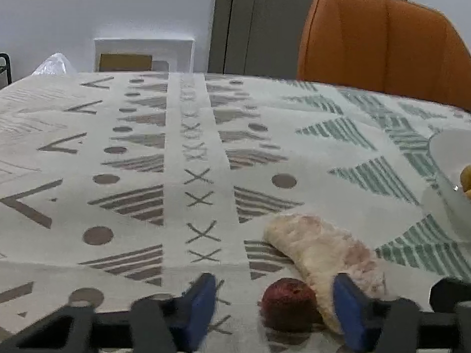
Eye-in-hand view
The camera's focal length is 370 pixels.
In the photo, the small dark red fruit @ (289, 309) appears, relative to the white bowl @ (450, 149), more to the left.
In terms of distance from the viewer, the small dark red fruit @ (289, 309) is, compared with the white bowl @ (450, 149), closer.
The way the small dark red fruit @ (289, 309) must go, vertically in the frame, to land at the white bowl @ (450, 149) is up.
